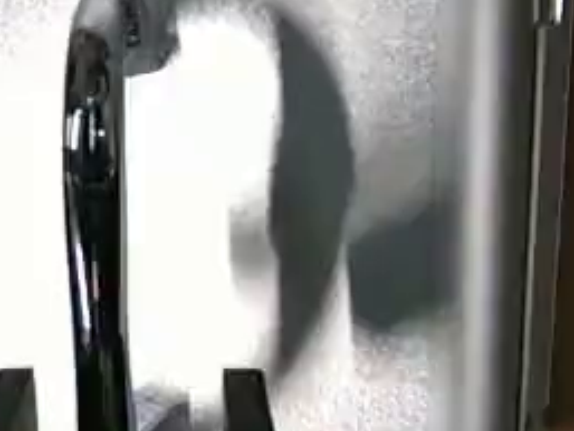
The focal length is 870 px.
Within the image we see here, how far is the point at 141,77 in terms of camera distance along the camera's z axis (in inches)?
7.10

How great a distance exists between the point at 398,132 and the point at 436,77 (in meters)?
0.013

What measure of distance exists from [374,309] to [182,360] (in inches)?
1.89

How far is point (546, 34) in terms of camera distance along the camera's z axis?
0.176 meters

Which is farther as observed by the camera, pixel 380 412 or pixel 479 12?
pixel 380 412

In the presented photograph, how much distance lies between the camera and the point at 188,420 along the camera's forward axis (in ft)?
0.674

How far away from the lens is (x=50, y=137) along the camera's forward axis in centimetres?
19.2

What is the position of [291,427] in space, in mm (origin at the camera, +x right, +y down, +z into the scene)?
(0, 45, 197)

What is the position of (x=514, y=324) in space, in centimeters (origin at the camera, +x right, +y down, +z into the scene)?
(4.5, 2.1, 18.4)

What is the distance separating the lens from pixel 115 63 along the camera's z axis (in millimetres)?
152

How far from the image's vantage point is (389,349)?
0.182m

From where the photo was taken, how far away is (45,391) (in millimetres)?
216

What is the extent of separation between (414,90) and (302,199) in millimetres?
32

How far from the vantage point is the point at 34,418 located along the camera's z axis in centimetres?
14.9

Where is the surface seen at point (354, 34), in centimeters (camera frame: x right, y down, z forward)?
(1.2, -3.4, 16.2)

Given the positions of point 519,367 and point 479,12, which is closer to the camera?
point 479,12

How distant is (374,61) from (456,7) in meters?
0.018

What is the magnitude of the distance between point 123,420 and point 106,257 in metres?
0.032

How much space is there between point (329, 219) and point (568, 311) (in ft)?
0.582

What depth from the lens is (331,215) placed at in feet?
0.580
